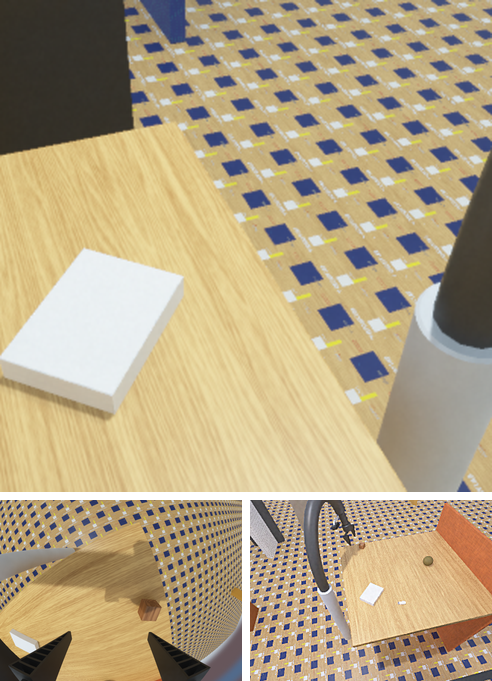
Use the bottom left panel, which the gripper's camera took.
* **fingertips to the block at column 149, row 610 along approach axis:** 9.1 cm
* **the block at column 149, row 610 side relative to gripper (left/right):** right
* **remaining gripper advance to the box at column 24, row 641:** 12.4 cm
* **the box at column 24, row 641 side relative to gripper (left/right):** left
